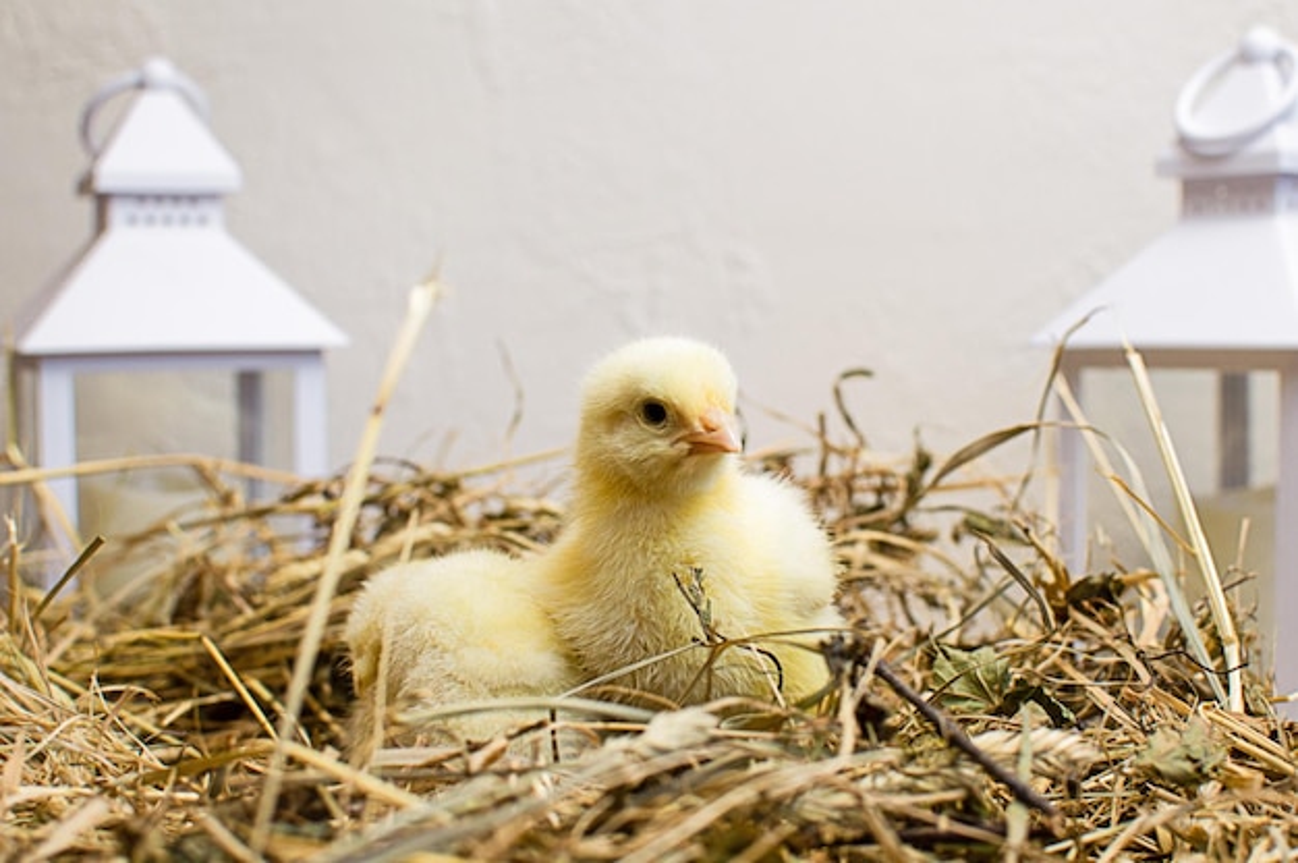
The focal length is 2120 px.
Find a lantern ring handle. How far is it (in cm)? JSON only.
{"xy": [139, 81], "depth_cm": 68.9}
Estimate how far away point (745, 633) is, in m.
0.447
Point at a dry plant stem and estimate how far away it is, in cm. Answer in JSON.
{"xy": [339, 548], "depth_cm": 37.7}
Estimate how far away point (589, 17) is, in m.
0.883
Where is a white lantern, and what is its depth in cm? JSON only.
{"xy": [168, 281], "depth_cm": 64.5}
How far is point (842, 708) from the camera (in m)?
0.393
